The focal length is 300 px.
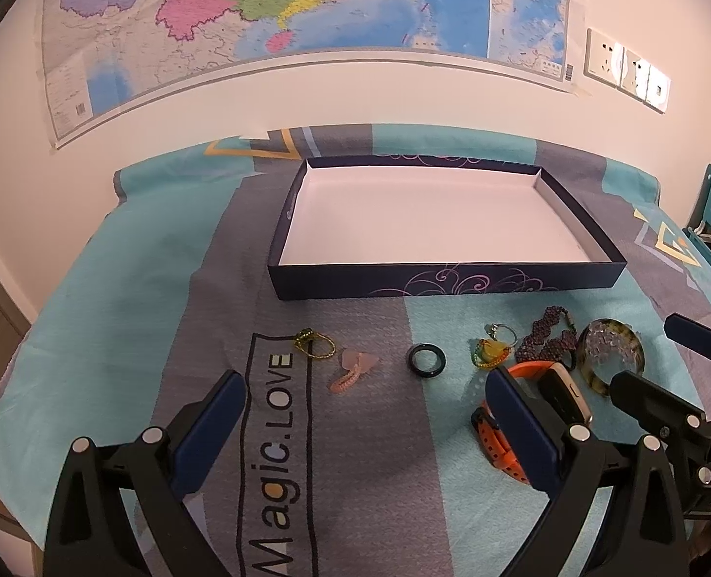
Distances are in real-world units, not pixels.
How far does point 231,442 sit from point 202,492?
35 millimetres

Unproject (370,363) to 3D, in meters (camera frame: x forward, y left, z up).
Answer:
(0.173, -0.009, -0.044)

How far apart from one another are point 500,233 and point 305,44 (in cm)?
33.2

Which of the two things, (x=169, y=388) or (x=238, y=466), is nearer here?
(x=238, y=466)

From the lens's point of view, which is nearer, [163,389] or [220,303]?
[163,389]

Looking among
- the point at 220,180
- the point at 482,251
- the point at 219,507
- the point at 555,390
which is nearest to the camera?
the point at 219,507

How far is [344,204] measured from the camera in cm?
29.2

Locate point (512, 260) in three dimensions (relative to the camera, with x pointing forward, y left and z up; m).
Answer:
(0.229, -0.134, 0.024)

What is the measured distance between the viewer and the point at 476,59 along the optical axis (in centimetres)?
29.2

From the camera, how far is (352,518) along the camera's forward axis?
0.111 m

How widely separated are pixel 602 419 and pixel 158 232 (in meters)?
0.437

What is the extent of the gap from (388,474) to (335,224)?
20.9 centimetres

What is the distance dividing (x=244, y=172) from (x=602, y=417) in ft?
1.587

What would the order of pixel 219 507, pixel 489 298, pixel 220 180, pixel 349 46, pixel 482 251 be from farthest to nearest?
pixel 220 180
pixel 349 46
pixel 482 251
pixel 489 298
pixel 219 507

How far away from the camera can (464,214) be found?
275mm

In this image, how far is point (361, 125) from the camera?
0.362 m

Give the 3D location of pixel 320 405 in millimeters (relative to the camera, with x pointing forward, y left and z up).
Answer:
(155, 20, -64)

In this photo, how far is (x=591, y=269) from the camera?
0.185 m

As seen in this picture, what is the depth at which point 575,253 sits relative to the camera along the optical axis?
235mm

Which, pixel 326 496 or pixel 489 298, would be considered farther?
pixel 489 298

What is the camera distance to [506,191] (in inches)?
12.31

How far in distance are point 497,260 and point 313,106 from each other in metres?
0.309

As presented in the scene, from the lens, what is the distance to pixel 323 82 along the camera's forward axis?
32.6 cm
